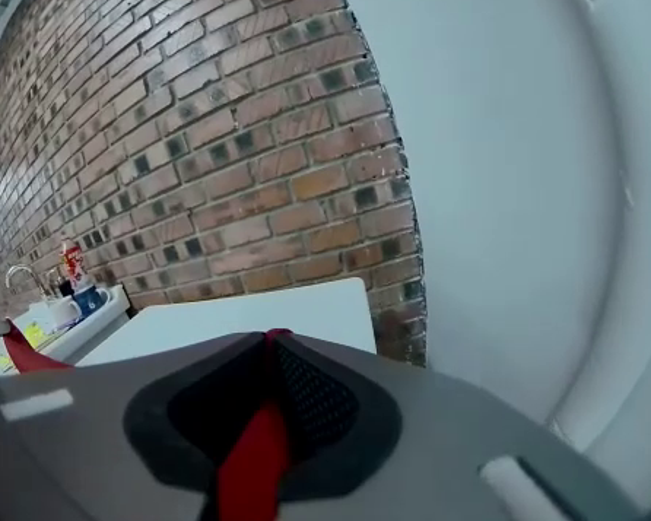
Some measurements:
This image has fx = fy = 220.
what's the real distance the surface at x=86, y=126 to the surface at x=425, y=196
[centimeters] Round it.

87 cm.

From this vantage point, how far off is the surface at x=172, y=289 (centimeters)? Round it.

52 cm.

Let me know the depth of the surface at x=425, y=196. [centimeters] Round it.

39 cm.

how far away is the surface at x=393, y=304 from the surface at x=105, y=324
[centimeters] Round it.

79 cm.

